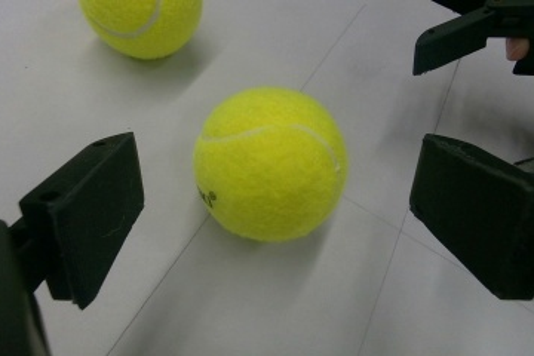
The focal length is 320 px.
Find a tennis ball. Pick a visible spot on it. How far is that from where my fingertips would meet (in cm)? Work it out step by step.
Where the fingertips would meet: at (270, 164), depth: about 10.8 cm
Tennis ball: at (270, 160), depth: about 11.2 cm
Forward = object depth - fingertip depth = 11.2 - 10.8 = 0.4 cm
Right of the fingertips: about 0.0 cm
Down from the fingertips: about -0.1 cm
Distance = sqrt(forward^2 + right^2 + down^2) = sqrt(0.4^2 + 0.0^2 + (-0.1)^2) = 0.4 cm
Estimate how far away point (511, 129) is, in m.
0.24
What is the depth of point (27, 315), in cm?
4.7
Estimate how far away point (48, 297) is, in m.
0.13
